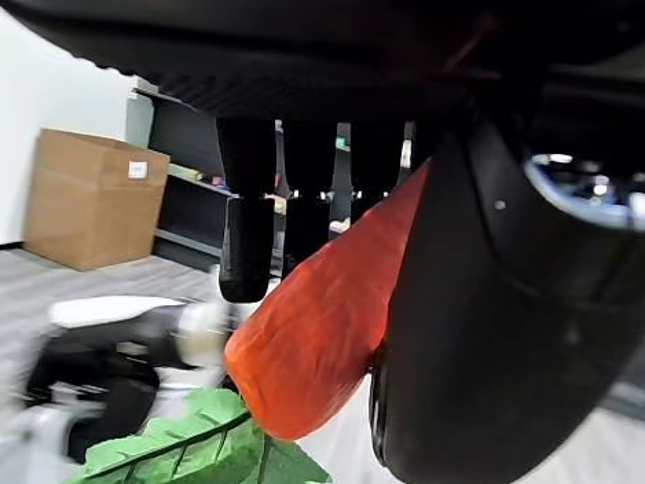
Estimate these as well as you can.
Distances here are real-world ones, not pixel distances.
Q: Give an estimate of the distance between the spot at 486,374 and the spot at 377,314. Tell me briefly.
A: Close to 1.5 inches.
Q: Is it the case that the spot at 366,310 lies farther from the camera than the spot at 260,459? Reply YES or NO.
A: NO
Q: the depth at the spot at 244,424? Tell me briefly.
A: Depth: 5.4 inches.
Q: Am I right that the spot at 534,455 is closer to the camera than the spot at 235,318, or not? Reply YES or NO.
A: YES
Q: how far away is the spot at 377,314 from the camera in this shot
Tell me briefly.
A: That's 4.1 inches.
